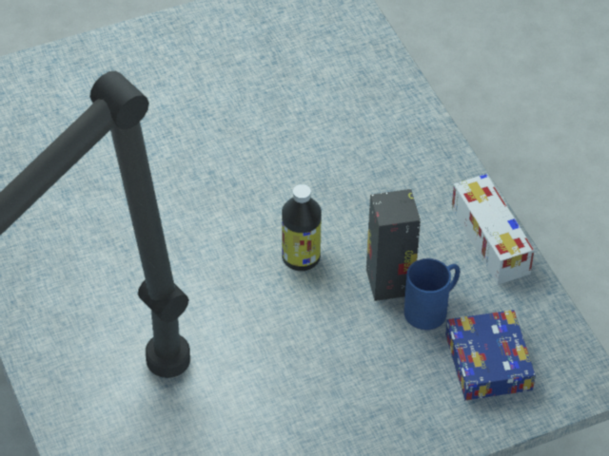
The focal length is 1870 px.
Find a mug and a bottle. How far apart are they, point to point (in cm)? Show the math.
Mug: at (428, 293), depth ≈ 314.7 cm
Bottle: at (301, 230), depth ≈ 322.1 cm
Difference in the image plane ≈ 24.0 cm
Depth difference = 322.1 - 314.7 = 7.4 cm
Distance = √(difference in the image plane² + depth difference²) = √(24.0² + 7.4²) = 25.1 cm
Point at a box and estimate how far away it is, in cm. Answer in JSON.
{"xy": [391, 242], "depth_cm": 314.9}
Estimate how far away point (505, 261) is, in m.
3.248
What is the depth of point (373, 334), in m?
3.220
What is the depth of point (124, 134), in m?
2.669
